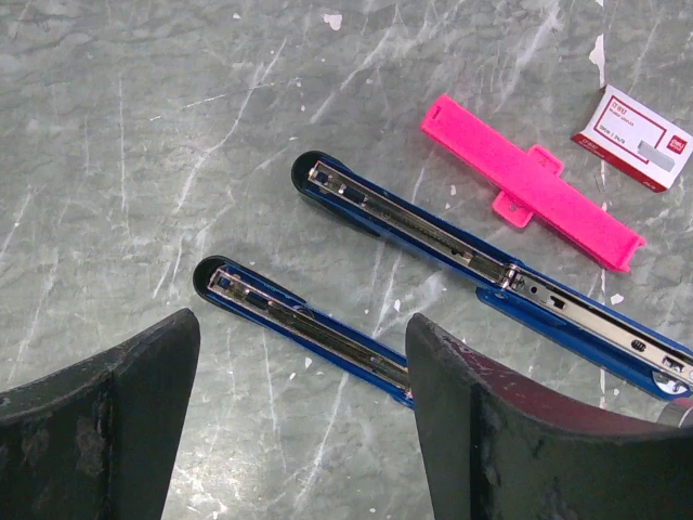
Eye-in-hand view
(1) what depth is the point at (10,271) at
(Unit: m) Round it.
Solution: 0.28 metres from the camera.
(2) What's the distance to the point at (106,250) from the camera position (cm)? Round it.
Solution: About 29 centimetres from the camera.
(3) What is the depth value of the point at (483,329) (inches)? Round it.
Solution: That's 12 inches.
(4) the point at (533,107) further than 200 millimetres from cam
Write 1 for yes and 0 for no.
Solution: 1
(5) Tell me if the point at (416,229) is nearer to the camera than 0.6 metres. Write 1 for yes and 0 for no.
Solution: 1
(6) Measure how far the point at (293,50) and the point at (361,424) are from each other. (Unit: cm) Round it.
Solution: 24 centimetres
